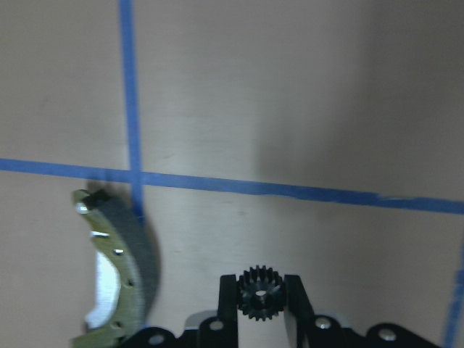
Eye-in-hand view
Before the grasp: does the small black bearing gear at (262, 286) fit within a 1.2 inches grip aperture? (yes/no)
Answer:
yes
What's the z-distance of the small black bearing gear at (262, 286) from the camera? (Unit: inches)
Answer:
about 5.7 inches
